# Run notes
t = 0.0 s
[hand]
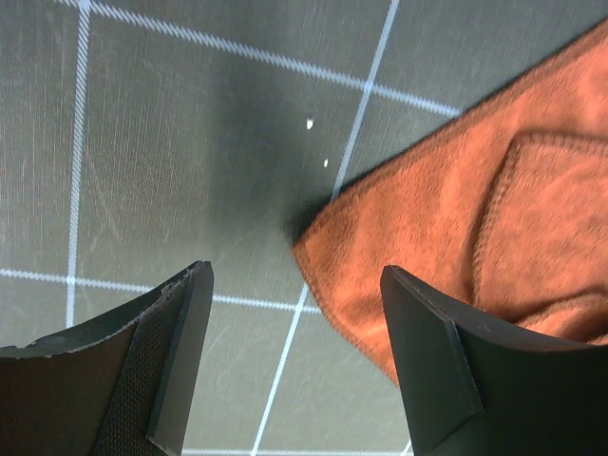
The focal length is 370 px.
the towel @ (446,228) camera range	178 millimeters
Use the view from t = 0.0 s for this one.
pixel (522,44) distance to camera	154 millimeters
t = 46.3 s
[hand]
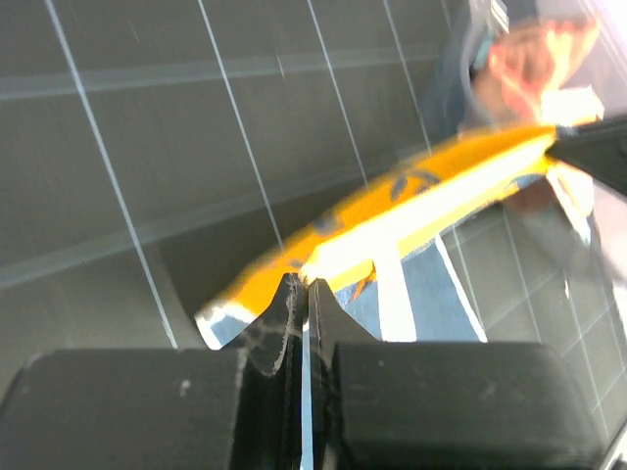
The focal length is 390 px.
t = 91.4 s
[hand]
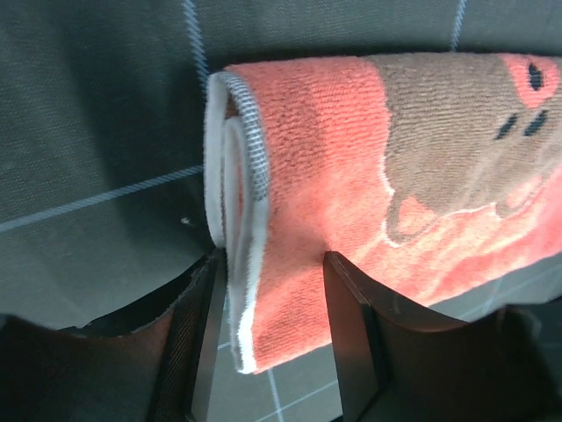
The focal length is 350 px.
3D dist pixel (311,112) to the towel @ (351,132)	16 millimeters
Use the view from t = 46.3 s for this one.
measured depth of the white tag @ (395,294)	174 millimeters
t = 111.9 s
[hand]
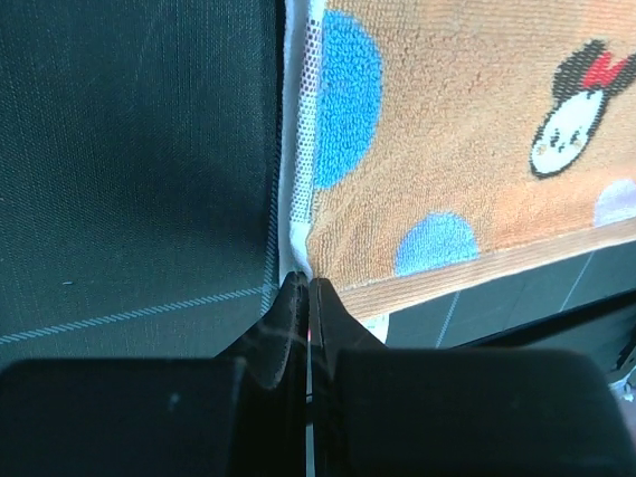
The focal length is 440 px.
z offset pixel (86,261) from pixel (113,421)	94 millimeters
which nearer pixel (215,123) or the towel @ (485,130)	pixel (215,123)
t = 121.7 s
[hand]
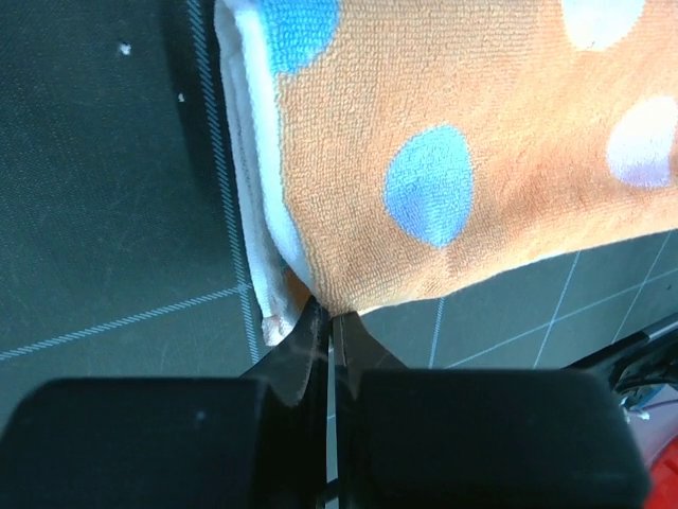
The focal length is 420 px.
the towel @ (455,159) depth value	152 millimeters
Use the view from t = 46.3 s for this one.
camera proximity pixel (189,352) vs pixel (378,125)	pixel (189,352)
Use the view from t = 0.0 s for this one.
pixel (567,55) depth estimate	155 millimeters
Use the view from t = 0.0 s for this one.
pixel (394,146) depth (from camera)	162 millimeters
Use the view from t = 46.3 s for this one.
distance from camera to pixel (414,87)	430 millimeters
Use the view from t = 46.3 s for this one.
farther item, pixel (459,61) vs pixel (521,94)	pixel (521,94)
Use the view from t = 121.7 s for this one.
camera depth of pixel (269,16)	104 millimeters
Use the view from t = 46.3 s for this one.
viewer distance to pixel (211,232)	290 millimeters
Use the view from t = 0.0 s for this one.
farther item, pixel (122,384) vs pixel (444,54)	pixel (444,54)
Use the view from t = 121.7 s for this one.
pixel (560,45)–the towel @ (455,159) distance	54 millimeters
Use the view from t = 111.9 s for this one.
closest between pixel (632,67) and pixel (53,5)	pixel (53,5)
